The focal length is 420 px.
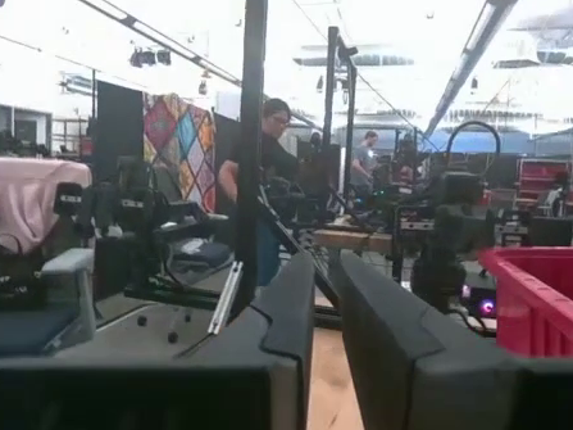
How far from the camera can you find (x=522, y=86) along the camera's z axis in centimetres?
531.2

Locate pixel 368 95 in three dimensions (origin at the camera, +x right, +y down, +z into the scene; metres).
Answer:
(1.091, -1.586, 5.484)

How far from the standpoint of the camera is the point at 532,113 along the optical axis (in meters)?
5.335

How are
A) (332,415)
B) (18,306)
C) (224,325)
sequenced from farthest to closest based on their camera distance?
(18,306) > (224,325) > (332,415)

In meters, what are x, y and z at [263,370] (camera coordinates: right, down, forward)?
(-0.002, 0.014, 0.037)

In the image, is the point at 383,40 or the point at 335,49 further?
the point at 383,40

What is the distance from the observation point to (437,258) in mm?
725

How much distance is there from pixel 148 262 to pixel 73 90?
5.071 m

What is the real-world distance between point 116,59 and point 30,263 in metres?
4.437

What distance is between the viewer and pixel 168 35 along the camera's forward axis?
17.466ft

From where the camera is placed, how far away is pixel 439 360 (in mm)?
59

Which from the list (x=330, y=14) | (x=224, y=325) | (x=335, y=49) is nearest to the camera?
(x=224, y=325)

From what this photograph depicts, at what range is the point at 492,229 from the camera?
0.565 meters

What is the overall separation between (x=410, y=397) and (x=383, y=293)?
0.022 metres

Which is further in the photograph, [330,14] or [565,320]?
[330,14]

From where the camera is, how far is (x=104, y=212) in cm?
87.4

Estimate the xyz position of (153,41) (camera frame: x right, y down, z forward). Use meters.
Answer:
(-1.733, -2.253, 5.367)

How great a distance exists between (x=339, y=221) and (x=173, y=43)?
13.176 feet

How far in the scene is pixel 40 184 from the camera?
1.698 m

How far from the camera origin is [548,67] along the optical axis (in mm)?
5207

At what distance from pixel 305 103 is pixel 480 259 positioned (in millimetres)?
5147

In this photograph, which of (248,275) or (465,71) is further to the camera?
(465,71)

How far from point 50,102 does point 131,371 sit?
237.94 inches
